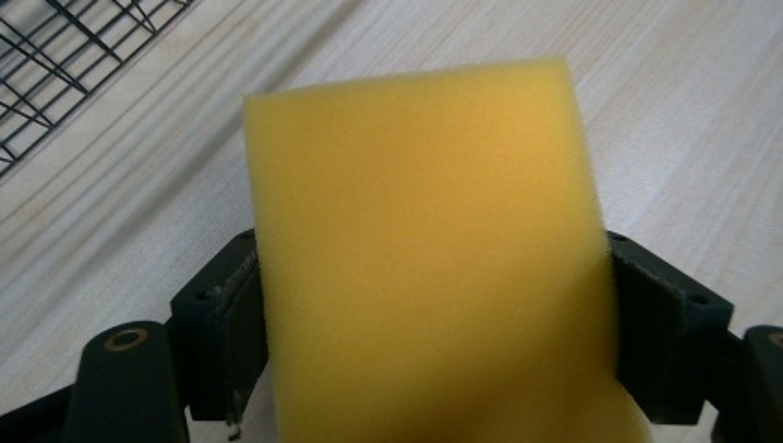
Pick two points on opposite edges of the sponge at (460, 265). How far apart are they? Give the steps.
Physical size ~ 7.0 cm
Opposite edges: (265, 287), (607, 249)
Size in pixels = sqrt((607 - 265)**2 + (287 - 249)**2) = 344 px
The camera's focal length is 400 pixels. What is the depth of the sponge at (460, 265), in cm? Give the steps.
Distance from the camera = focal length * physical size / size in pixels = 400 * 7.0 / 344 = 8.1 cm
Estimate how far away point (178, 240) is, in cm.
11.3
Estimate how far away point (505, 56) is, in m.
0.128
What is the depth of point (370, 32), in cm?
12.5
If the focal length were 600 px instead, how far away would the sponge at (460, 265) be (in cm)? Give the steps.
Distance from the camera = focal length * physical size / size in pixels = 600 * 7.0 / 344 = 12.2 cm
